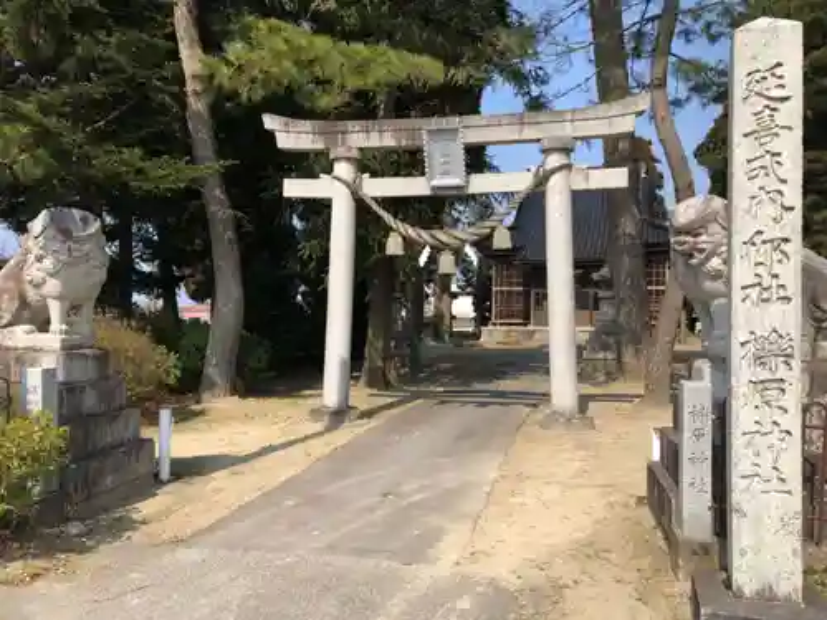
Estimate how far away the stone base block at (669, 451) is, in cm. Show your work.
Endpoints: (670, 426), (673, 481)
True span ≈ 38.4 cm
Span in pixels = sqrt((673 - 670)^2 + (481 - 426)^2) = 55 px
Focal length ≈ 760 px
Depth = focal length * true span / span in pixels = 760 * 38.4 / 55 = 530.6 cm
